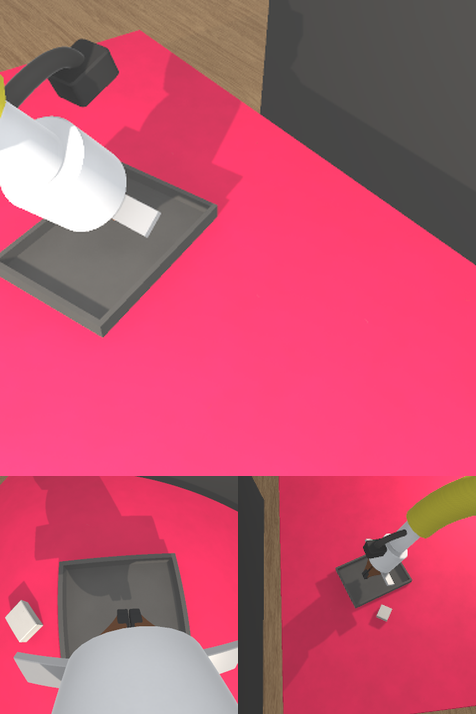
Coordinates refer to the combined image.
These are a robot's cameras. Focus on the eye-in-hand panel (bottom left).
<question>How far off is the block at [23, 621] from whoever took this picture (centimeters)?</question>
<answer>Approximately 13.1 cm.</answer>
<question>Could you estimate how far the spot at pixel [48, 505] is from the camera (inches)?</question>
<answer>Around 7.2 in.</answer>
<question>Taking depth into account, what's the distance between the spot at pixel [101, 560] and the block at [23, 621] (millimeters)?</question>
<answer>I'd say 101 mm.</answer>
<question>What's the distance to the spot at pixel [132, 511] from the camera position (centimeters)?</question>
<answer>Estimated at 18.0 cm.</answer>
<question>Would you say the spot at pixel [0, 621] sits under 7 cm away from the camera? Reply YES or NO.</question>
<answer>NO</answer>
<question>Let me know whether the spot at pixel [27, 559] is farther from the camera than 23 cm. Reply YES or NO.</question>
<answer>NO</answer>
